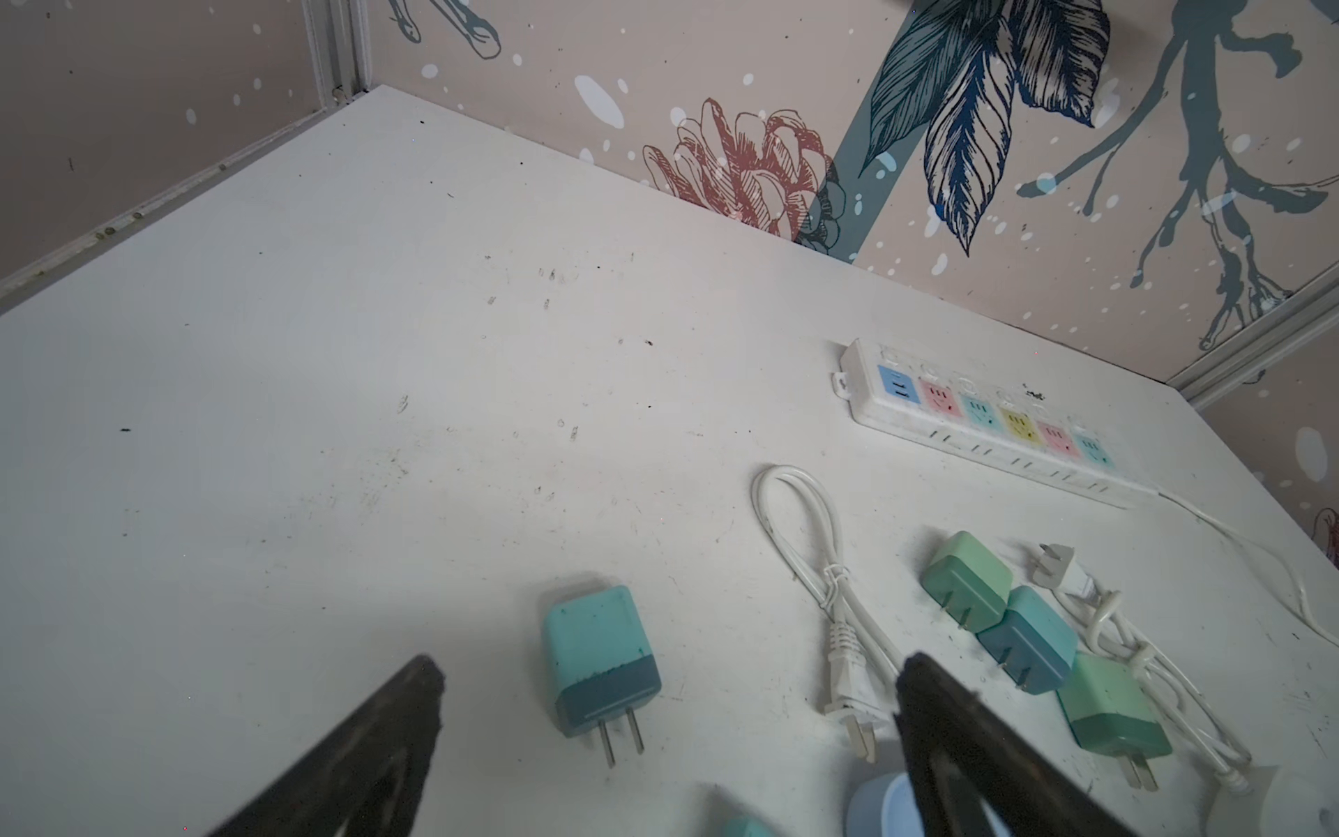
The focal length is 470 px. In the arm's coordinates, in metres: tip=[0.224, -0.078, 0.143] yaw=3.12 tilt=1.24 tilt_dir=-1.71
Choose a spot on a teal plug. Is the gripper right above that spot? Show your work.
Teal plug: pixel (602, 667)
Spot straight below the gripper: (553, 781)
Offset right in the image: about 0.010 m
Offset up in the image: about 0.033 m
Image right, in the arm's axes = (cos(yaw), sin(yaw)) = (cos(3.12), sin(3.12)) = (-1.000, 0.022)
Image up, in the arm's axes = (-sin(yaw), cos(yaw)) = (-0.022, -1.000)
Move = offset right * image right + offset up * image up = 0.010 * (-1.000, 0.022) + 0.033 * (-0.022, -1.000) = (-0.011, -0.033) m
New position = tip + move = (0.224, -0.078) + (-0.011, -0.033) = (0.213, -0.111) m
Distance to move = sqrt((-0.011)^2 + (-0.033)^2) = 0.035 m
Lined up (within 0.02 m)? 0.035 >= 0.02, so no
